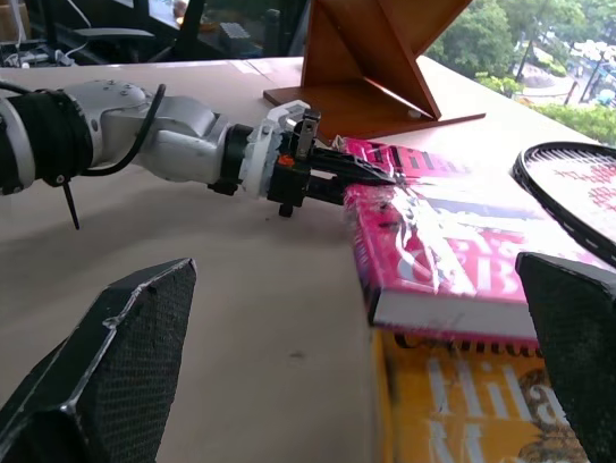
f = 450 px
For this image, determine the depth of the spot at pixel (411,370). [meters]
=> 0.246 meters
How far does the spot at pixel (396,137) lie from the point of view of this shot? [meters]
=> 0.547 meters
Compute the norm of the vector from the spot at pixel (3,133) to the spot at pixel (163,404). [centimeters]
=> 25.7 centimeters
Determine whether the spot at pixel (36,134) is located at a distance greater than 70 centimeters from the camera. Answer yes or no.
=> no
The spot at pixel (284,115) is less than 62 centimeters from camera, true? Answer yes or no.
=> yes
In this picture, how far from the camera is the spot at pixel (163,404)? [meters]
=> 0.081 meters
